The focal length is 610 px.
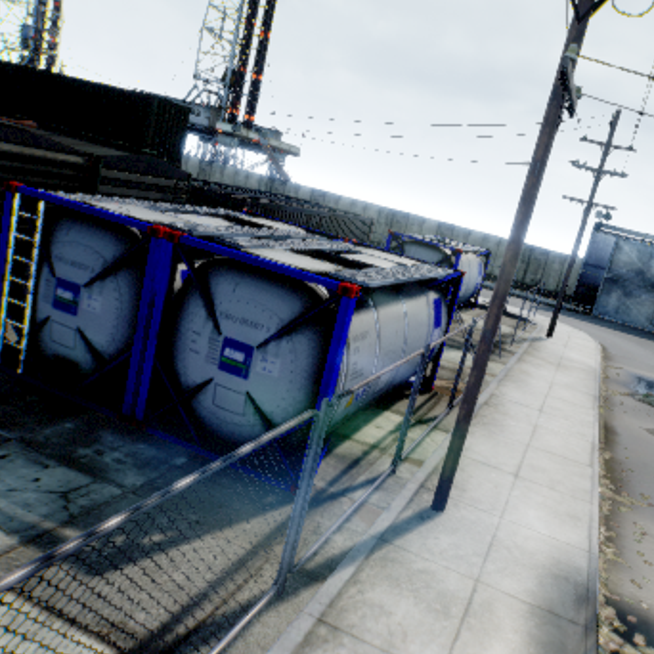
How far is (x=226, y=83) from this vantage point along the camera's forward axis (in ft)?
199

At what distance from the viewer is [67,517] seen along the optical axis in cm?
711

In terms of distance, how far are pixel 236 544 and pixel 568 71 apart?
21.8 feet

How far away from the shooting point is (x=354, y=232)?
97.1 feet

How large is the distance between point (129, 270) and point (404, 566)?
580 centimetres

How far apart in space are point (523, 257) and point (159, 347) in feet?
127

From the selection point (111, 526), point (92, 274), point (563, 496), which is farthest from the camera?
point (563, 496)

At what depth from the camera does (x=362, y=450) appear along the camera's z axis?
413 inches

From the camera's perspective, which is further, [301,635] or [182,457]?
[182,457]

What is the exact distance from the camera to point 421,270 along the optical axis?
12.3 m

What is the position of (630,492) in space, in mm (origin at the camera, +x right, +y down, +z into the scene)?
(6084, 3324, 11668)

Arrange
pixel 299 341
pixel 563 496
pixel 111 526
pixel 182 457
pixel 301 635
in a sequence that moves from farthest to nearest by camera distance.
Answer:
pixel 563 496 > pixel 182 457 > pixel 299 341 > pixel 301 635 > pixel 111 526

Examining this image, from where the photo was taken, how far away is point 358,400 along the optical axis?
9.73 meters

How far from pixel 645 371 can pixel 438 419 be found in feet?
55.7

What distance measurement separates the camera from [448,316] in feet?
46.3

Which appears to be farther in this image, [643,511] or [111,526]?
[643,511]

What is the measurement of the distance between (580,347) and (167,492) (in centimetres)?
2528

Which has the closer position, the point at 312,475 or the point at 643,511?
the point at 312,475

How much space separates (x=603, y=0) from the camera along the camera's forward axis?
7.39 metres

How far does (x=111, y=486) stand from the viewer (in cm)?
788

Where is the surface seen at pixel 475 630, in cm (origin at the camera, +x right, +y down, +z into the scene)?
(163, 330, 650)

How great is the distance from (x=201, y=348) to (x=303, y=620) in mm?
4114

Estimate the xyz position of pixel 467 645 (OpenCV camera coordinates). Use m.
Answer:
(1.48, 3.33, 6.24)
